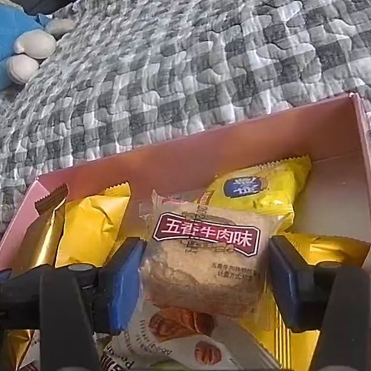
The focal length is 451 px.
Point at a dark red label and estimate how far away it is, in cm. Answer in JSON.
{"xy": [206, 233], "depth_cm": 13.5}
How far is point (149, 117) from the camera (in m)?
0.34
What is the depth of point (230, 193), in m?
0.23
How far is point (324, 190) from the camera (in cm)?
25.5
